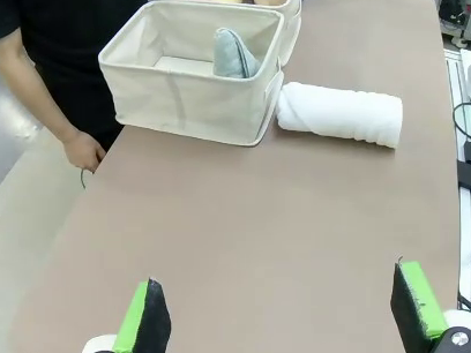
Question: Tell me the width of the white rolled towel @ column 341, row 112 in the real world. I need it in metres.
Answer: Somewhere near 0.079 metres.

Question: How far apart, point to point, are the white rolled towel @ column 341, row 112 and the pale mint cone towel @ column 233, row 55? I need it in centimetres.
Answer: About 19.8 centimetres apart.

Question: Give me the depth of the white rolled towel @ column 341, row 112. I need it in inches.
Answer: The camera is 26.0 inches from the white rolled towel @ column 341, row 112.

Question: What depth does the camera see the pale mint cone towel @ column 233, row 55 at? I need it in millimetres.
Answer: It's roughly 599 millimetres from the lens.

